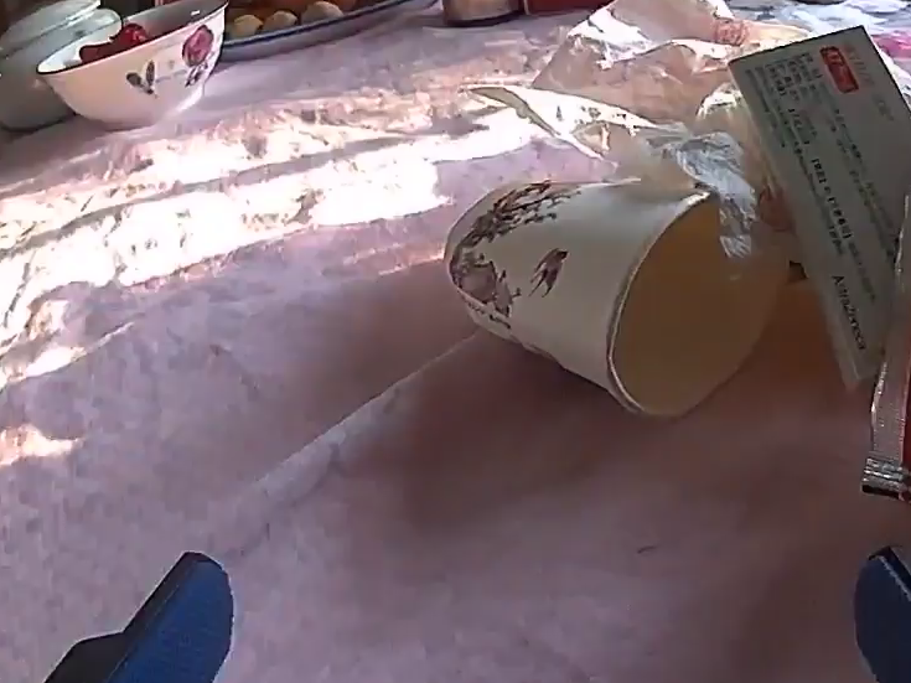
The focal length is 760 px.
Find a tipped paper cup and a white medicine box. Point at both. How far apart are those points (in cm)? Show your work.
Tipped paper cup: at (617, 294), depth ≈ 17.7 cm
White medicine box: at (840, 182), depth ≈ 19.0 cm
Difference in the image plane ≈ 6.9 cm
Depth difference = 19.0 - 17.7 = 1.3 cm
Distance = sqrt(difference in the image plane^2 + depth difference^2) = sqrt(6.9^2 + 1.3^2) = 7.0 cm
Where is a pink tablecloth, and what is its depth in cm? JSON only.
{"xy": [171, 418], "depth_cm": 22.7}
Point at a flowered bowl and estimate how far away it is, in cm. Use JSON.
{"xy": [140, 65], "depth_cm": 42.9}
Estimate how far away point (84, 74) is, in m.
0.418
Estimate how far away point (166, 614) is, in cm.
9.0
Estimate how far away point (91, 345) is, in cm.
26.3
